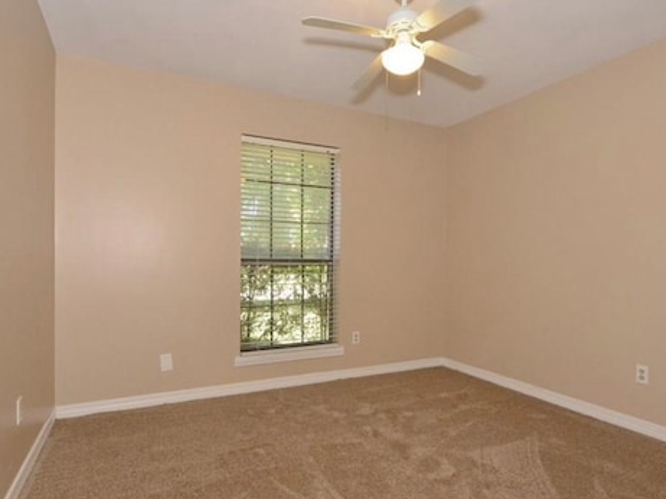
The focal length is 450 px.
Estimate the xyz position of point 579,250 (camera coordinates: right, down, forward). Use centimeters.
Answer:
(183, 1, 327)

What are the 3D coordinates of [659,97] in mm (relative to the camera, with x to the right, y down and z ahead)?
(2067, -962, 2754)

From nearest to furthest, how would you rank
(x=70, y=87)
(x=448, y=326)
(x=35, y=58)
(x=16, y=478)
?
(x=16, y=478) → (x=35, y=58) → (x=70, y=87) → (x=448, y=326)

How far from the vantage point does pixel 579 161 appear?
10.7 feet

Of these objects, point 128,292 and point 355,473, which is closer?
point 355,473

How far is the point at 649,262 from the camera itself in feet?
9.22

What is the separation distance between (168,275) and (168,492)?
1687 millimetres

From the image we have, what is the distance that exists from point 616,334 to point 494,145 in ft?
6.29

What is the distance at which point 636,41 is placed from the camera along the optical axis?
109 inches

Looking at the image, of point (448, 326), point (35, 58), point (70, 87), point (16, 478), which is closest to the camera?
point (16, 478)

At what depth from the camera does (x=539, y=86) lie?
3522 millimetres

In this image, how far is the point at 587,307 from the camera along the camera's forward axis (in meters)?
3.21

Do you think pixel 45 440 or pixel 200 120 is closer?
pixel 45 440

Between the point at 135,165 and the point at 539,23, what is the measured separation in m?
2.88

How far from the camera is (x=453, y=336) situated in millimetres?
4521

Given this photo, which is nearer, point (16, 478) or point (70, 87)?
point (16, 478)

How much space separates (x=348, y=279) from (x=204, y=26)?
2.33m

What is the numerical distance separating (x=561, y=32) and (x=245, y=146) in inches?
96.2

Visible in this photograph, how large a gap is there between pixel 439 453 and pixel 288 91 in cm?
295

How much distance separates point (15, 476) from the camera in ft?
7.08

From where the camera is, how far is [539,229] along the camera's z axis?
3.61 metres

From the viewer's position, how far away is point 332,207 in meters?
4.20

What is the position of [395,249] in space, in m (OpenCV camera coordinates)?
(0.62, 0.00, 4.40)
